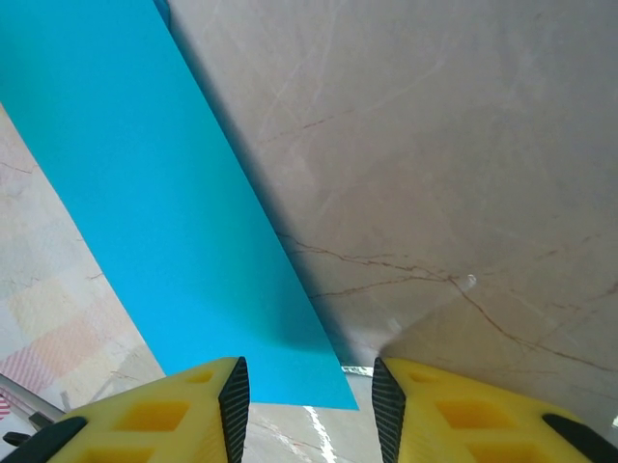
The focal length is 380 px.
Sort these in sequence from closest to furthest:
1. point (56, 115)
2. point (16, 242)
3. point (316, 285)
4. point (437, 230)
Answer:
point (437, 230), point (316, 285), point (56, 115), point (16, 242)

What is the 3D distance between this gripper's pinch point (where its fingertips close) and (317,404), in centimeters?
2.4

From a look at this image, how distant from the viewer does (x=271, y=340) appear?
0.352 ft

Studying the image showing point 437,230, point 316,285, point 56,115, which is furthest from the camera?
point 56,115

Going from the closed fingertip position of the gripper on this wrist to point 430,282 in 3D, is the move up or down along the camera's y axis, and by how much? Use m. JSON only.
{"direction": "up", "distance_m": 0.026}

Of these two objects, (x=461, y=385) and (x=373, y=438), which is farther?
(x=373, y=438)

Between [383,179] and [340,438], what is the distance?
0.086 m

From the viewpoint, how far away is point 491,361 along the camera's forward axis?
0.073m

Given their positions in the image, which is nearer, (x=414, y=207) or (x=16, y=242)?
(x=414, y=207)

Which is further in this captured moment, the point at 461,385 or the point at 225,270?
the point at 225,270

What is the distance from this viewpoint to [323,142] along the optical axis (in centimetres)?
7.1

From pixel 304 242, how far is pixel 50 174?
0.368 feet

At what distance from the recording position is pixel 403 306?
7.9 centimetres

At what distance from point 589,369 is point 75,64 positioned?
134mm

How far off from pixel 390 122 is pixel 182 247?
0.073m

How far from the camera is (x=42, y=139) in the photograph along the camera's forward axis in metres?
0.132

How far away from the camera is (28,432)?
0.603 meters

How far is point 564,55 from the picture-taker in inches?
1.84

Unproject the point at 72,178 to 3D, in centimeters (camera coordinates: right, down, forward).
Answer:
(-8.1, -1.9, 13.2)

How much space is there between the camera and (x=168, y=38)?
3.11 inches

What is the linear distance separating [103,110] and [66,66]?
1.6 centimetres

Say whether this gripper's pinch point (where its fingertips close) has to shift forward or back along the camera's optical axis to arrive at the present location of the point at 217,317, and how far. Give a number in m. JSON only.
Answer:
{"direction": "forward", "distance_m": 0.025}

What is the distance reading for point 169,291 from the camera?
128 millimetres

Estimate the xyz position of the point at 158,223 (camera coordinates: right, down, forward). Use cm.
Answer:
(-4.4, -0.3, 11.3)

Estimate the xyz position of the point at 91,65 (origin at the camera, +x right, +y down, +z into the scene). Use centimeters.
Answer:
(-5.5, -4.3, 9.7)

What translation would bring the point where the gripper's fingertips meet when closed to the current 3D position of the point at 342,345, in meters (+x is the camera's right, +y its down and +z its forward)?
(0.008, -0.007, 0.002)

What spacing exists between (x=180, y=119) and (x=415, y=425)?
0.262ft
